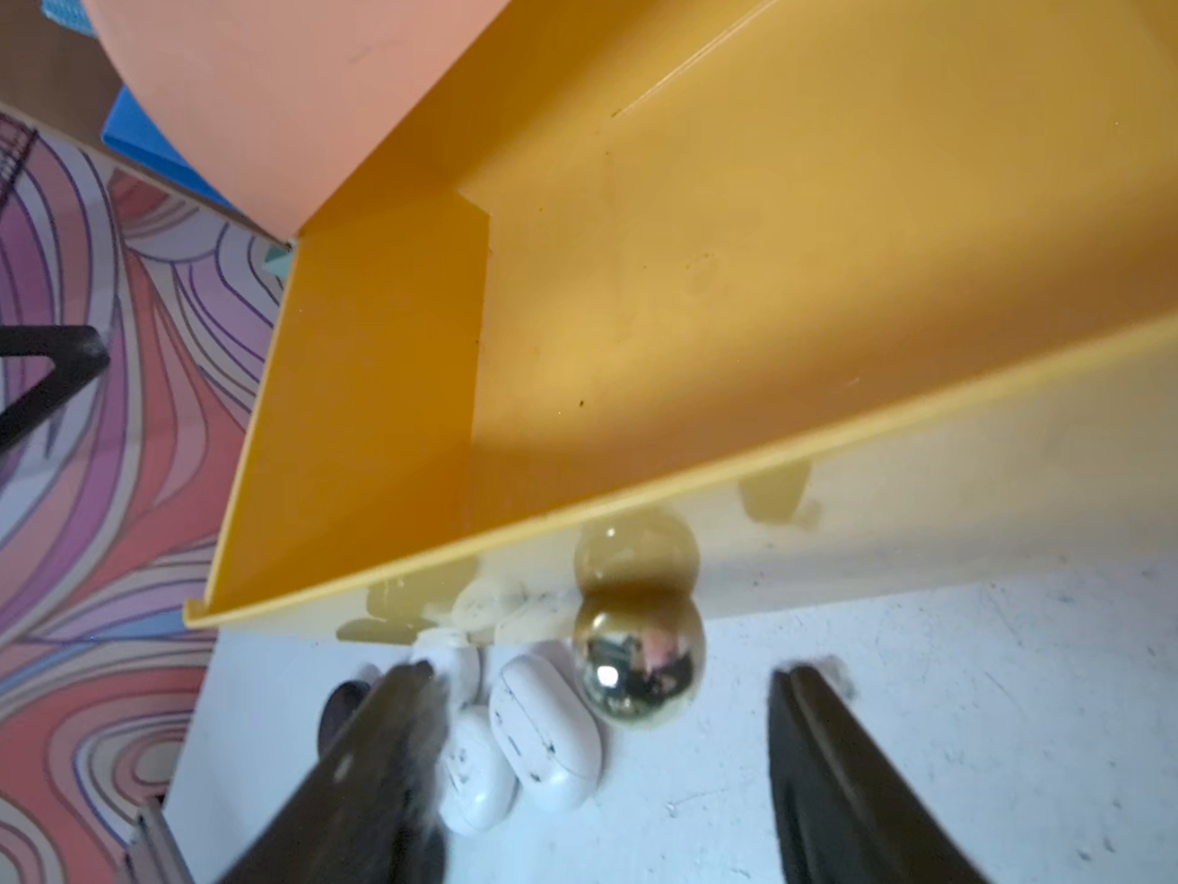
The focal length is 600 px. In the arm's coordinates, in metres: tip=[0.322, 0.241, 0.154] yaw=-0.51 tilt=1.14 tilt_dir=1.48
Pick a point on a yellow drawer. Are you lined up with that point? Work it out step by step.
Yellow drawer: at (933, 226)
Where the gripper would land if lowered straight down: (618, 702)
Gap right in the picture ≈ 0.056 m
Gap up in the picture ≈ 0.089 m
Picture right, in the arm's axes = (cos(yaw), sin(yaw)) = (cos(-0.51), sin(-0.51)) = (0.873, -0.488)
Picture up, in the arm's axes = (-sin(yaw), cos(yaw)) = (0.488, 0.873)
Move = gap right × picture right + gap up × picture up = 0.056 × (0.873, -0.488) + 0.089 × (0.488, 0.873) = (0.092, 0.050) m
New position = tip + move = (0.322, 0.241) + (0.092, 0.050) = (0.414, 0.291) m
Length of the move = √(0.092² + 0.050²) = 0.105 m
Lined up (within 0.02 m)? 0.105 ≥ 0.02, so no
